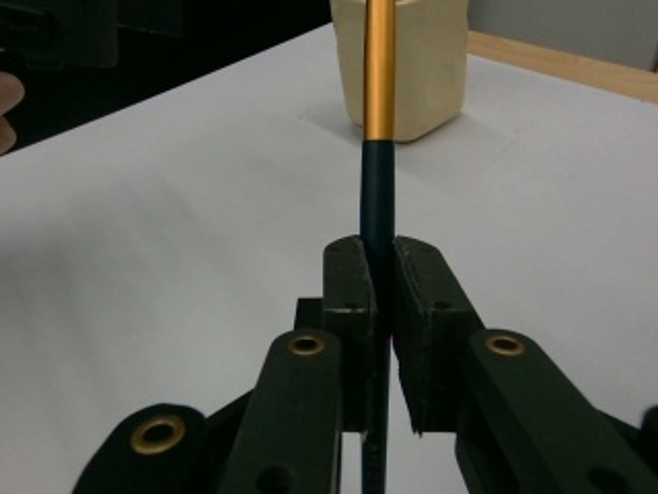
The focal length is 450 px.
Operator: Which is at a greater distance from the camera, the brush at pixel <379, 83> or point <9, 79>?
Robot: point <9, 79>
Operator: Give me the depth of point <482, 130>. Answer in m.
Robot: ~0.360 m
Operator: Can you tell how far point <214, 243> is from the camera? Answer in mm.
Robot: ~310 mm
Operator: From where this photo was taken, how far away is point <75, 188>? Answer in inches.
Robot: ~15.6 in
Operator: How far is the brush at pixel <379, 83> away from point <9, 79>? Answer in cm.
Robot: ~21.1 cm
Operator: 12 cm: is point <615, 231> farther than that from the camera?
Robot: yes
